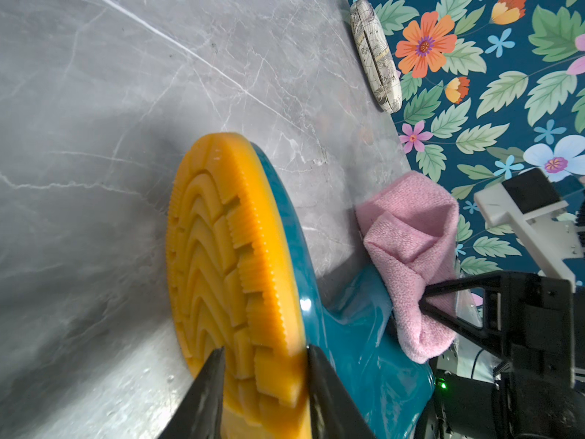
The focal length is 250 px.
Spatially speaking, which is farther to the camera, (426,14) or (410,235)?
(426,14)

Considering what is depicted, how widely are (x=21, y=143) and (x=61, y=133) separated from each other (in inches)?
0.62

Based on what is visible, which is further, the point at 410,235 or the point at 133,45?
the point at 410,235

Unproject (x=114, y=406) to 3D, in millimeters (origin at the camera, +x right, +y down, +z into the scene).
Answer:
(-83, 81, 106)

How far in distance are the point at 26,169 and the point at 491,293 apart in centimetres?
32.3

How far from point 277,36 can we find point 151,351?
0.906ft

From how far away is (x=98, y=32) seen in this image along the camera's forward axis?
12.9 centimetres

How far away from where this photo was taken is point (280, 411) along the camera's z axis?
0.074 meters

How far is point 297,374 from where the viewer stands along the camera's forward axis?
7.4 cm

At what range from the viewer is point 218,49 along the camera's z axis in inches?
7.48

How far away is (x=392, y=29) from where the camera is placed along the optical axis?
46.7 cm

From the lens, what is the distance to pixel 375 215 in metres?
0.281

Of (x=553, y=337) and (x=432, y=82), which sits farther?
(x=432, y=82)

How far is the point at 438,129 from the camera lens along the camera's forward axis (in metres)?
0.502

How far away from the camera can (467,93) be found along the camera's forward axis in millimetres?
462

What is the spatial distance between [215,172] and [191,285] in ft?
0.171

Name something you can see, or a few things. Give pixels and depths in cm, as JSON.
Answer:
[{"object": "cloth", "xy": [413, 243], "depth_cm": 26.0}]

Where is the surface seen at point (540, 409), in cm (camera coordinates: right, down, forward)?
(26.0, 18.8, 28.5)
